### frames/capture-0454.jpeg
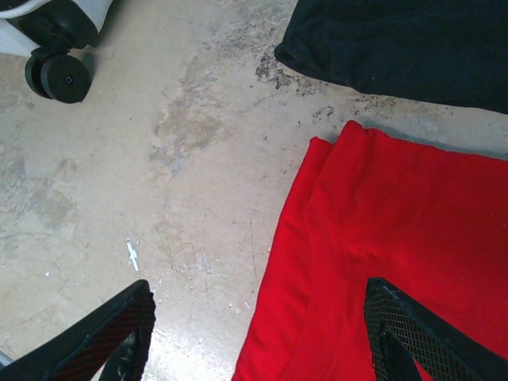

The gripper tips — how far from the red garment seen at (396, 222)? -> 185mm
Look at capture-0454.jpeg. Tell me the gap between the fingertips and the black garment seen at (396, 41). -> 283mm
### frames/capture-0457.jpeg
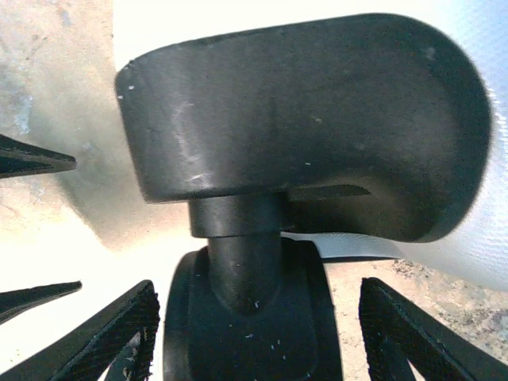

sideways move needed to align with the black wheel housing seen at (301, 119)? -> Right 7mm
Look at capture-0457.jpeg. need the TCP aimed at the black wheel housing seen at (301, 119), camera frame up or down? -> Up
